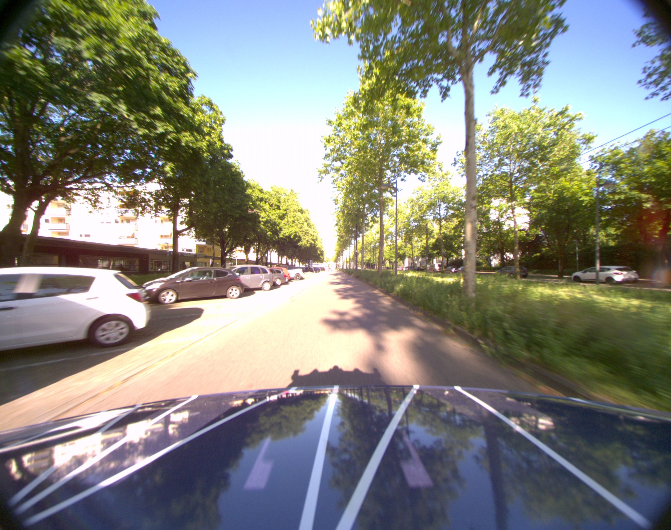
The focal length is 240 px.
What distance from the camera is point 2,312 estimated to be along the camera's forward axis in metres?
3.71

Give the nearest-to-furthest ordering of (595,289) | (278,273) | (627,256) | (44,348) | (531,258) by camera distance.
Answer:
(44,348), (595,289), (278,273), (627,256), (531,258)

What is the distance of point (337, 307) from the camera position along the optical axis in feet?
30.8

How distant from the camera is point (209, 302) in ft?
34.7

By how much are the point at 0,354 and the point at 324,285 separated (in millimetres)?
16550

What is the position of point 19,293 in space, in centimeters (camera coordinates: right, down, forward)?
(-513, 47, 385)

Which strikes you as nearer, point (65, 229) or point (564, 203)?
point (564, 203)

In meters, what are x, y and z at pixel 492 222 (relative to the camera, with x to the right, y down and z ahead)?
(25.79, -7.05, 38.72)

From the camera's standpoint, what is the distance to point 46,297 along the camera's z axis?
4734 mm

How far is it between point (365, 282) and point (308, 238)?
3604 cm

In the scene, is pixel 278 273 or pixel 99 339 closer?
pixel 99 339

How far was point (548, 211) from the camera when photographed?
1095 inches

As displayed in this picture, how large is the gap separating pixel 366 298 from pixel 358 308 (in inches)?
99.9

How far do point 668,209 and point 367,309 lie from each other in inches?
877

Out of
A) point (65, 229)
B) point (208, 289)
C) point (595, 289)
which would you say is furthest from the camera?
point (65, 229)

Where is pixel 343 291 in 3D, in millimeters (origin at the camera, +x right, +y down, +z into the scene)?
(499, 1695, 15316)

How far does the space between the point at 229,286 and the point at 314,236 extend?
45.8m

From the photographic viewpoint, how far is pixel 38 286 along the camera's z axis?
416cm

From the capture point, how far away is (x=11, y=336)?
12.2 ft

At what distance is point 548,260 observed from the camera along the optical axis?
35536 mm

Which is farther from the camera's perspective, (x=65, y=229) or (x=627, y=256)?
(x=65, y=229)

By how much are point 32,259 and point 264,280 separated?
15274 millimetres

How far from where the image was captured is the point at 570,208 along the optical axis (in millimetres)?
25658
